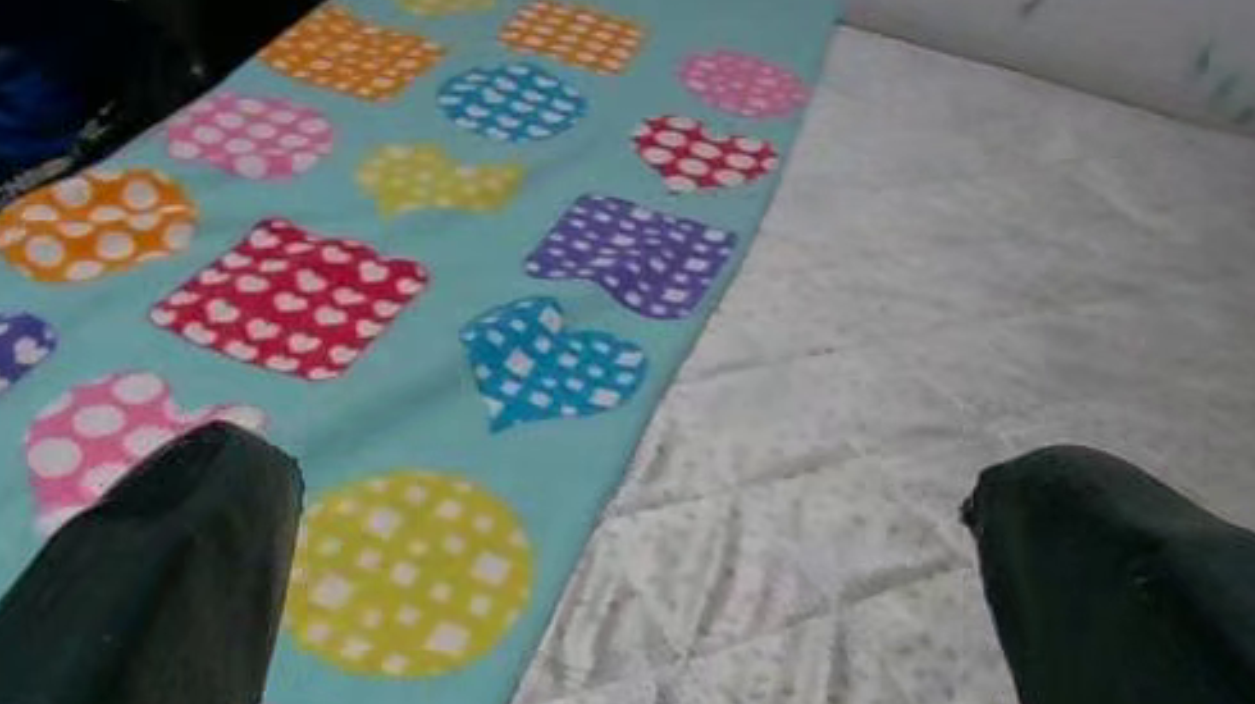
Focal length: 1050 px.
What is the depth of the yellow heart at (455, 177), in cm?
84.8
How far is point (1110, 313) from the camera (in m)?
0.84
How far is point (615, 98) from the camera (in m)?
0.98
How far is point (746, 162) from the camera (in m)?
0.93
